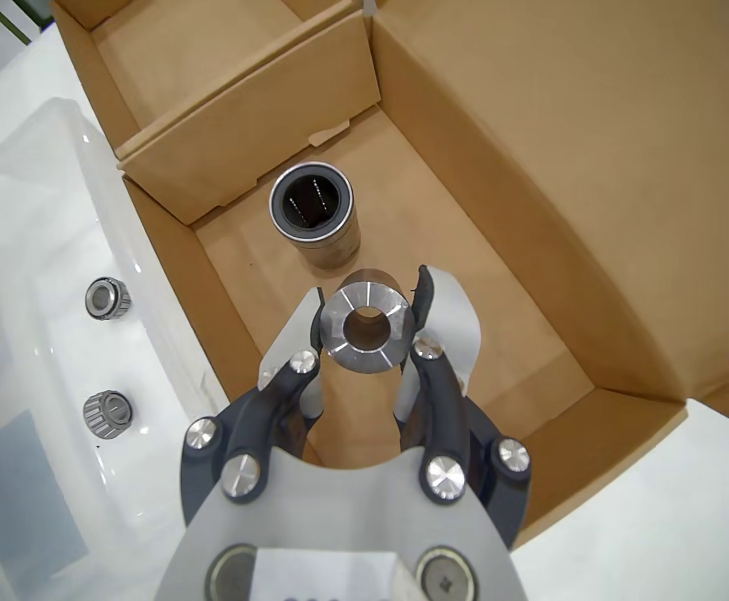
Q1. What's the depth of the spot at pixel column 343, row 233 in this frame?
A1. Its depth is about 16.2 cm.

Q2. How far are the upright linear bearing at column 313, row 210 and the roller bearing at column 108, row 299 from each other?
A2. Straight line: 20.5 cm.

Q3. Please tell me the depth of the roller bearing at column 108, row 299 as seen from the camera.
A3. It's 22.8 cm away.

